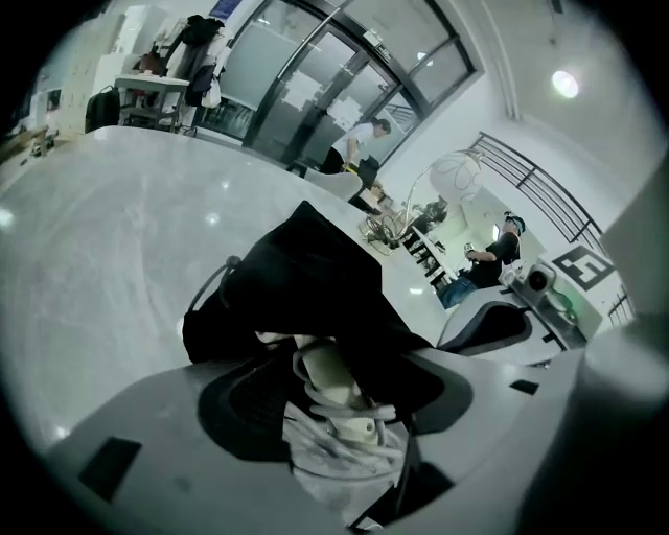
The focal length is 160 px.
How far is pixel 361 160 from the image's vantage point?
221.3 cm

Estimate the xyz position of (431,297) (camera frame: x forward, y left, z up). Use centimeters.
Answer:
(55.6, -36.1, -11.9)

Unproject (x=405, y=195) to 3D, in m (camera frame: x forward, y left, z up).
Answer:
(3.521, -1.643, 1.744)

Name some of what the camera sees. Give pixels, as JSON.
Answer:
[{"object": "dryer", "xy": [331, 385]}, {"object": "bag", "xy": [303, 272]}]

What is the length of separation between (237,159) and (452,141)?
439.4 centimetres

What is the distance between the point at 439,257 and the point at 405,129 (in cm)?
300.4

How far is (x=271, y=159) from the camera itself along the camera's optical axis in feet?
7.790

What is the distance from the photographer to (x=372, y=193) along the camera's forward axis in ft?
8.652

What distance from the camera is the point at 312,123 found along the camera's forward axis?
6.981 feet

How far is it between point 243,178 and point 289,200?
107mm

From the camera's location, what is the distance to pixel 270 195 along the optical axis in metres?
0.288

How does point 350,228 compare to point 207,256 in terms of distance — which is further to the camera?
point 350,228

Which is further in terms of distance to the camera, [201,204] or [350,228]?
[350,228]

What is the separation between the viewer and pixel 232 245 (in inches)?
6.80

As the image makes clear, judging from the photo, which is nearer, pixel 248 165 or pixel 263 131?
pixel 248 165

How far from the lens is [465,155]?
26.8cm

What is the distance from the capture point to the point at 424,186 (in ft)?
11.094

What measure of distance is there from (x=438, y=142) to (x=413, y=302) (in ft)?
13.106
